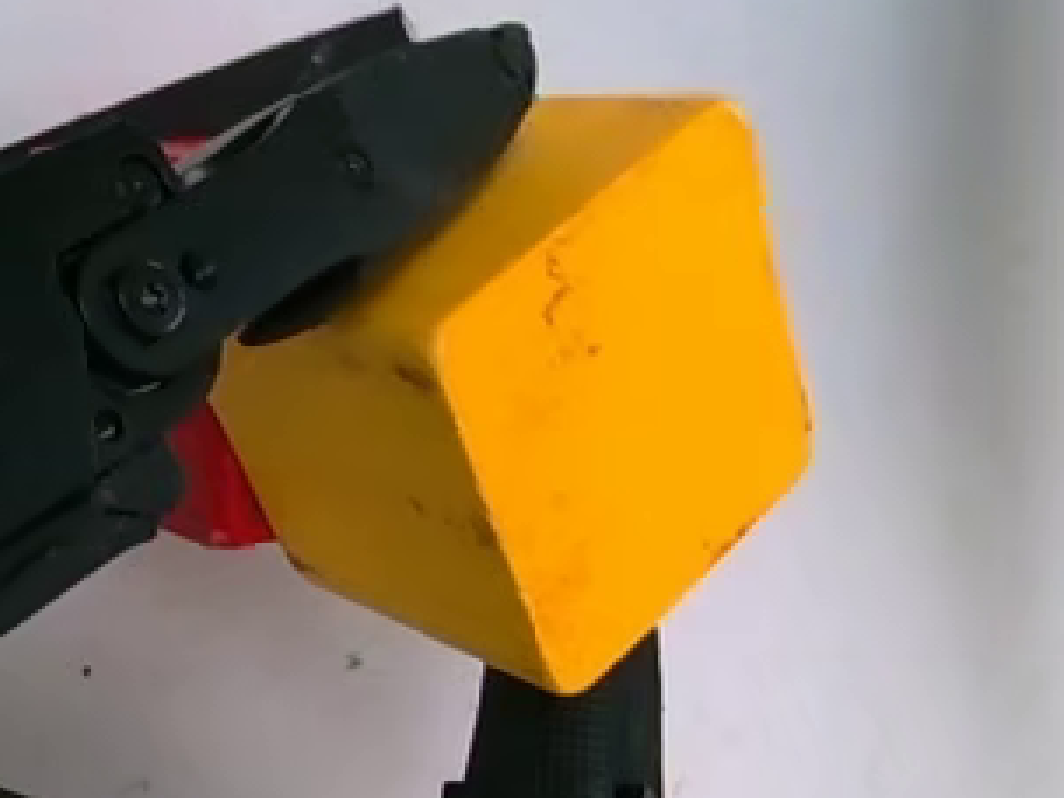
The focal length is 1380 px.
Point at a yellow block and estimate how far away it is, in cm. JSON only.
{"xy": [558, 414], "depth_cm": 12.7}
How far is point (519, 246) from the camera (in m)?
0.120
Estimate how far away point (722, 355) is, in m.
0.144
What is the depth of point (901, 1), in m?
0.301
